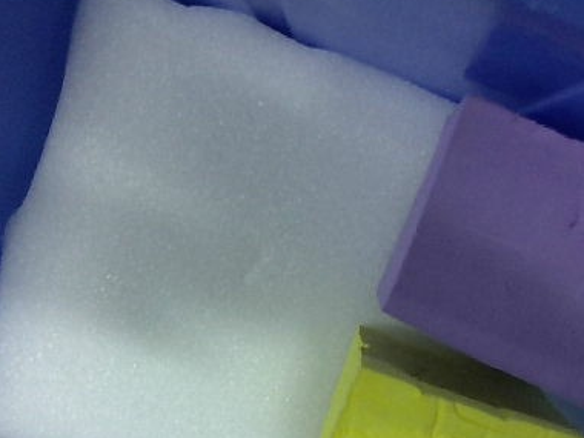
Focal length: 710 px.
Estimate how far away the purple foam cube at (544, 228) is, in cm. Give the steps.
Real size ≈ 5.6 cm
Endpoints: (484, 362), (583, 144)
Apparent size = √((583 − 484)² + (362 − 144)²) = 239 px
Depth = focal length × real size ÷ apparent size = 710 × 5.6 ÷ 239 = 16.6 cm
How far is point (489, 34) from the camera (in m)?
0.140
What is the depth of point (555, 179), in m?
0.166
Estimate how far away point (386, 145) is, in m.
0.222
